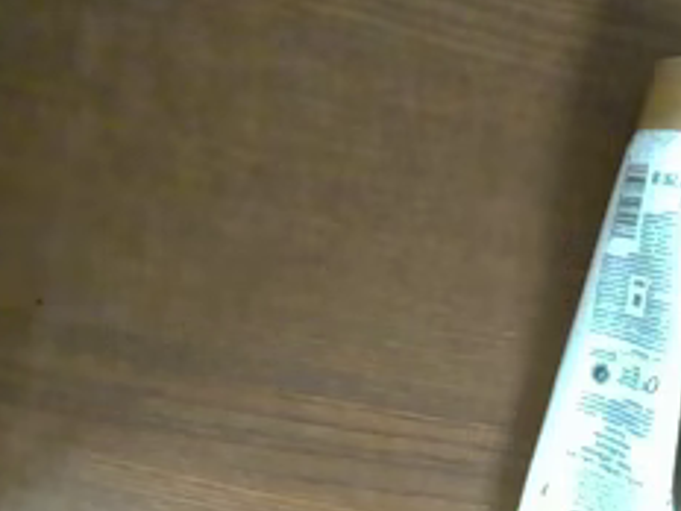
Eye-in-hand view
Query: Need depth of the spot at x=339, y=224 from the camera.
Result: 0.360 meters from the camera.
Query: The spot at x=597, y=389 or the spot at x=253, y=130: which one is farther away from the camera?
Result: The spot at x=253, y=130, I'd say.
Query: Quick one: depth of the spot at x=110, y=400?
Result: I'd say 0.366 meters.
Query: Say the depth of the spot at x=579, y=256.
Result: That's 0.349 meters.
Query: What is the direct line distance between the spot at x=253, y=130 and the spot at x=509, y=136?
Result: Approximately 0.095 meters.
